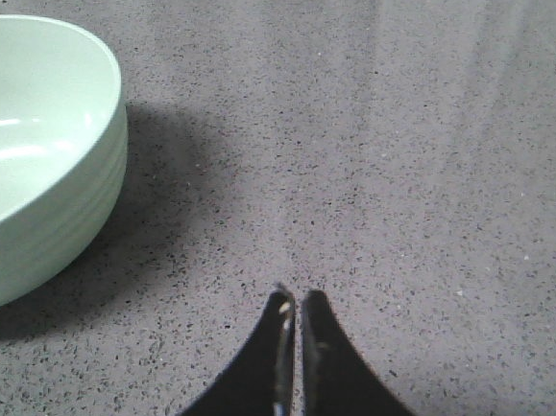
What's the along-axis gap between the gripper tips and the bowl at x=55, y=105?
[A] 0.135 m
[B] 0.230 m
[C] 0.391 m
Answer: B
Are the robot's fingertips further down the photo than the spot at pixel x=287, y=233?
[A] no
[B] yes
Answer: B
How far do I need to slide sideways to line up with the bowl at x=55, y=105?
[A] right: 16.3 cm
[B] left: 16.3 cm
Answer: B
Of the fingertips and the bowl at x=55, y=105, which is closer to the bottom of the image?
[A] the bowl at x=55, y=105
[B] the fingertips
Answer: B
